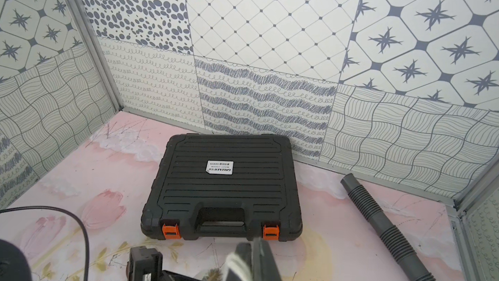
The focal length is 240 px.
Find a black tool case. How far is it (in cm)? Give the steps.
Pixel: (240, 199)
Edges: (152, 186), (296, 188)
Size in pixels = sqrt((296 - 152)^2 + (188 - 186)^2) = 144 px
Real size: about 35.9 cm
Depth = focal length * real size / size in pixels = 240 * 35.9 / 144 = 59.8 cm
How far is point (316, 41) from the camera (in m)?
0.557
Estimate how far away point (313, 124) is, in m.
0.694
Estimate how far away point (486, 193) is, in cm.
60.1
